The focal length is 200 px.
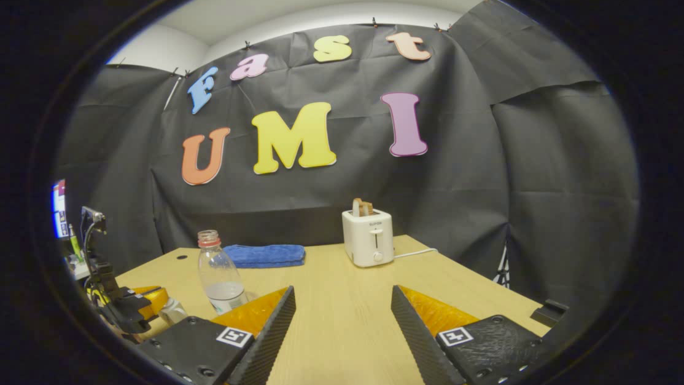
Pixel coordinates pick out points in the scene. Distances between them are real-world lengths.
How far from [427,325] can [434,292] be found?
322 millimetres

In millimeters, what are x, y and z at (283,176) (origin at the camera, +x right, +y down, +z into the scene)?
(-235, -74, 781)

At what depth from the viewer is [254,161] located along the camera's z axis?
0.806 meters

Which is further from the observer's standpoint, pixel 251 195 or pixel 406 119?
pixel 251 195

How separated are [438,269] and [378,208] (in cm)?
36.6

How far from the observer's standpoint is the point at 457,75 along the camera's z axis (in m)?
0.622

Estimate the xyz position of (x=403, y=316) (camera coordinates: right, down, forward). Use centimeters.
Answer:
(4.0, 9.1, 10.2)

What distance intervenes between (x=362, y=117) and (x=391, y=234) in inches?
20.56

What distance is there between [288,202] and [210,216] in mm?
445

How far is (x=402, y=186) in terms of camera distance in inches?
28.26

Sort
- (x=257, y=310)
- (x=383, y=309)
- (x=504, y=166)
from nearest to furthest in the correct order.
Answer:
1. (x=257, y=310)
2. (x=383, y=309)
3. (x=504, y=166)

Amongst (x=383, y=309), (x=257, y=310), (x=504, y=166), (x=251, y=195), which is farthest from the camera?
(x=251, y=195)

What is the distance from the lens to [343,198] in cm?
75.0

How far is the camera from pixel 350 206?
751 mm

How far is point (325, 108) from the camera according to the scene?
0.768 metres

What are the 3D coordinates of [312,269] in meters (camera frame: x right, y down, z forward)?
(-0.087, 0.258, 0.544)

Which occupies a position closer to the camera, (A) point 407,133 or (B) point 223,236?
(A) point 407,133

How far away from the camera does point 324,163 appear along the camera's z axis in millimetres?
756

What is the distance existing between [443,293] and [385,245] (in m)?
0.229

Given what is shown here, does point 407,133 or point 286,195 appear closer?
point 407,133

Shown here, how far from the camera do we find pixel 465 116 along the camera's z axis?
0.615 meters

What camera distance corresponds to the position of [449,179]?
0.653 metres

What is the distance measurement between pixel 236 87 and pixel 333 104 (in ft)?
2.092
